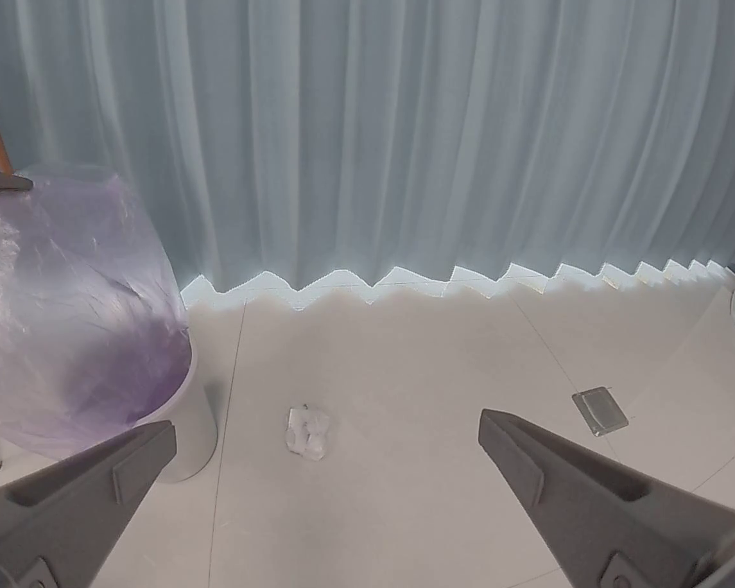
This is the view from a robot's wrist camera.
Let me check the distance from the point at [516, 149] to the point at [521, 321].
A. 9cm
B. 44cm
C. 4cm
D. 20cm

B.

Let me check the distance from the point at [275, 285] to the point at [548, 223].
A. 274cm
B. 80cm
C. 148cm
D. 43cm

B.

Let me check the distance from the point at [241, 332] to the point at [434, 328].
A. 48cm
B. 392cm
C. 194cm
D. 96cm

A.

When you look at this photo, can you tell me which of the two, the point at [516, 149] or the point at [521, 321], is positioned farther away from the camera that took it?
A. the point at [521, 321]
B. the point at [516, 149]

A.

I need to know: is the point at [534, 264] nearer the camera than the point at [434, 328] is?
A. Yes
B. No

B.

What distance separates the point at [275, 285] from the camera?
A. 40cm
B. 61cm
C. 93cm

C.

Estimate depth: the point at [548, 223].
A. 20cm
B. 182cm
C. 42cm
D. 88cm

D.

